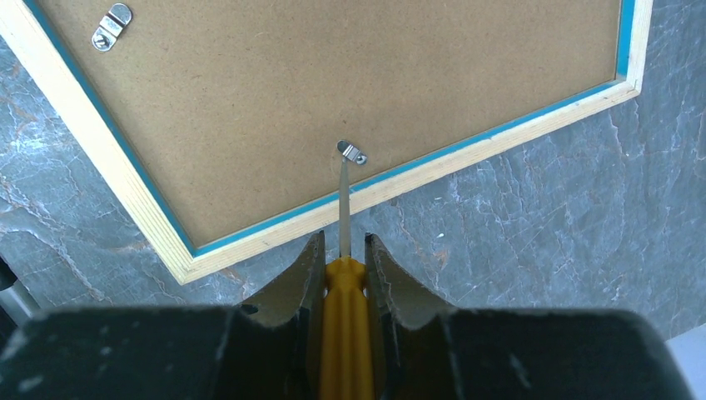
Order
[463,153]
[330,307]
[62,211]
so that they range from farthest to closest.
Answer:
[463,153]
[62,211]
[330,307]

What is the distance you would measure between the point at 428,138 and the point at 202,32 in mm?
143

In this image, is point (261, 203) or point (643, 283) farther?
point (643, 283)

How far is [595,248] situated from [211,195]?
0.352m

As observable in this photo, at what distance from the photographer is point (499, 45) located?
22.1 cm

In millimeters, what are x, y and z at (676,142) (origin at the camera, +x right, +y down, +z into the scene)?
(290, -52, 317)

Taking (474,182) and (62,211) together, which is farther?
(474,182)

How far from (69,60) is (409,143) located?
0.180m

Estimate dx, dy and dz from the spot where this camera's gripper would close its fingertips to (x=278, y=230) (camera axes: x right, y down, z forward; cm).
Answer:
(-4.3, 0.1, 6.9)

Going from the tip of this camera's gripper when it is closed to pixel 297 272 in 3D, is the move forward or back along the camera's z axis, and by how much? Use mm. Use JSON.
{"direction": "back", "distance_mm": 51}

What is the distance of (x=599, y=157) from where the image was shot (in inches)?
11.74

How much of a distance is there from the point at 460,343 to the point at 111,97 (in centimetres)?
19.9

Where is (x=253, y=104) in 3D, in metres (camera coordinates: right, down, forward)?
(-0.053, -0.052, 0.194)

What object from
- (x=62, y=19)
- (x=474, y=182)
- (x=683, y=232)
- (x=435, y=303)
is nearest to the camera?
(x=435, y=303)

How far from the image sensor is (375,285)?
90mm

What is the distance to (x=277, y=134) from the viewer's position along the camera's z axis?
20.4 centimetres

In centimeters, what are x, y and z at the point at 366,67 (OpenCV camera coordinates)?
(0.9, -7.5, 20.4)

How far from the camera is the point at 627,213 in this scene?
0.339 meters

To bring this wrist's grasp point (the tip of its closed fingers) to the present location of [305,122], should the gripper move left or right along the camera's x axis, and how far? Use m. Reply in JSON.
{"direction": "left", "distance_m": 0.024}

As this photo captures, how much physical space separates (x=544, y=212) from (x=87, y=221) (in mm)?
331

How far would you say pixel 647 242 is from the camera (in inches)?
14.53

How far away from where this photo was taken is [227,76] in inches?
7.25

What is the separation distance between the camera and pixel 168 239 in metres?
0.200

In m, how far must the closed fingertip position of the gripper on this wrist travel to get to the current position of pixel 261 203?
0.089

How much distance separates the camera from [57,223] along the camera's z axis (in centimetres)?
19.8

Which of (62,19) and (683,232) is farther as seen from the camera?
(683,232)

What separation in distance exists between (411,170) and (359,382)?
17.0cm
